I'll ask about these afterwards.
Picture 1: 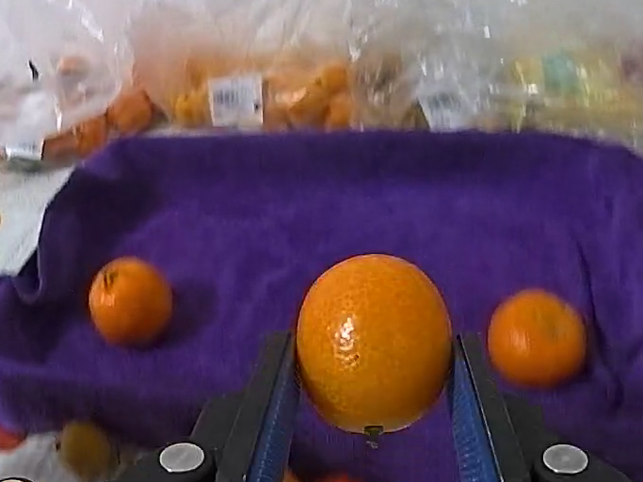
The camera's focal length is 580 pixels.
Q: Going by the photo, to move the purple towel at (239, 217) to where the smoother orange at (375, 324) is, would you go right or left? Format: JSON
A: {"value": "right"}
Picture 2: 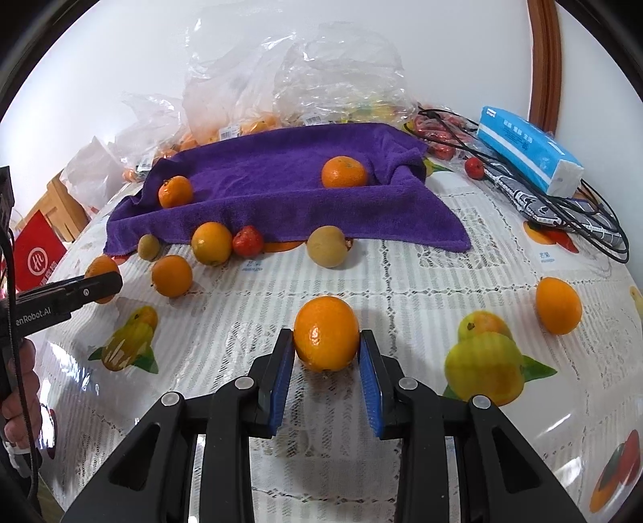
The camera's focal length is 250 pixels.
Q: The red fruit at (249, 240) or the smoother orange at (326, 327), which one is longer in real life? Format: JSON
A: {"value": "smoother orange"}
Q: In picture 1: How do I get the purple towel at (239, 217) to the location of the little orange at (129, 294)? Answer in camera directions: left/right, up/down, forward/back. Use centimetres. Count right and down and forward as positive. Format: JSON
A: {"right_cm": -3.4, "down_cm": 3.5, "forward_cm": -9.5}
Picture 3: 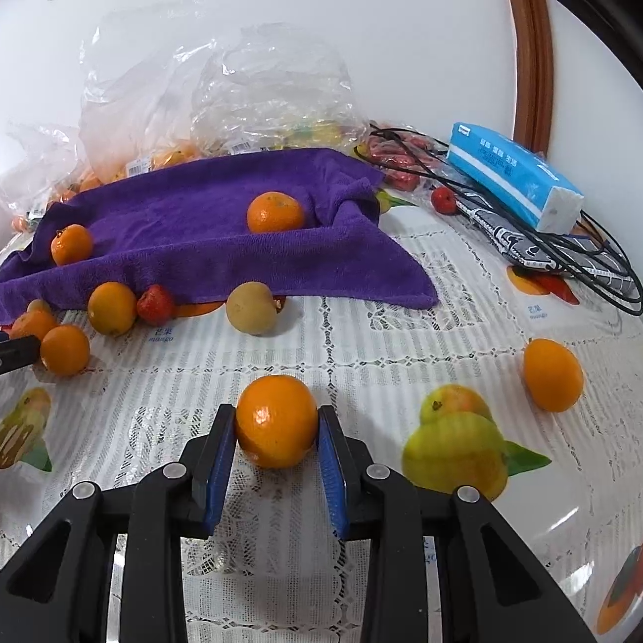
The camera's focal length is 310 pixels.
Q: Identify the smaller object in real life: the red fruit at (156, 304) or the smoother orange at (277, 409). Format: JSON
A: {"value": "red fruit"}
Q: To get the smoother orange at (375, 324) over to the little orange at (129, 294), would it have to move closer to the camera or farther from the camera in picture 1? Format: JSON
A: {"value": "farther"}
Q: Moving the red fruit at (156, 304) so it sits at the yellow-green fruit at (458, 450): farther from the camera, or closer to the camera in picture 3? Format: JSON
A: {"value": "closer"}
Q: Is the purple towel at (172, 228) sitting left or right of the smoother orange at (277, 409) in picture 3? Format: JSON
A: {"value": "left"}
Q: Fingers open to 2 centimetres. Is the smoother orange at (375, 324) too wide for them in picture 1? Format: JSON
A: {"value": true}
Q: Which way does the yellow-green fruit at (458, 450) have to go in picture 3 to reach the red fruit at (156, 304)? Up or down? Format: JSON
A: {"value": "up"}
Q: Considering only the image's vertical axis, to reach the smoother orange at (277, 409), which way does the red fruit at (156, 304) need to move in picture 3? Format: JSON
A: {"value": "down"}
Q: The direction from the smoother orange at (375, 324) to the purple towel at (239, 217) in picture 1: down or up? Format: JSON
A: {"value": "up"}
